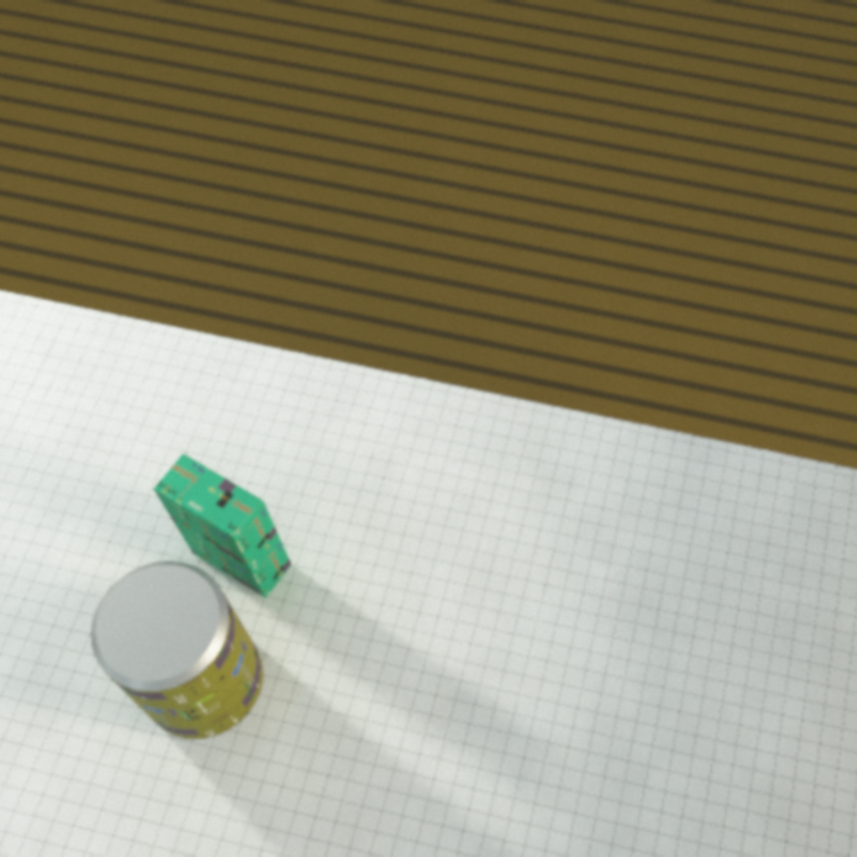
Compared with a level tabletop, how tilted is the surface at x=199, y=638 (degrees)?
0 deg.
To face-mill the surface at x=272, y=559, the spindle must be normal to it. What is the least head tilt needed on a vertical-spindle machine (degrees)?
90 deg.
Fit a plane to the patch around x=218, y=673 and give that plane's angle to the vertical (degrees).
0 deg.
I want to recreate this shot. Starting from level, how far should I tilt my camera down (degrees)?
61 deg.
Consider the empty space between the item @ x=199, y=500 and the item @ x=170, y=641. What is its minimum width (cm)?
2.6 centimetres.
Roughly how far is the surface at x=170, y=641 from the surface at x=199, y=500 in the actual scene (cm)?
8.9 centimetres.
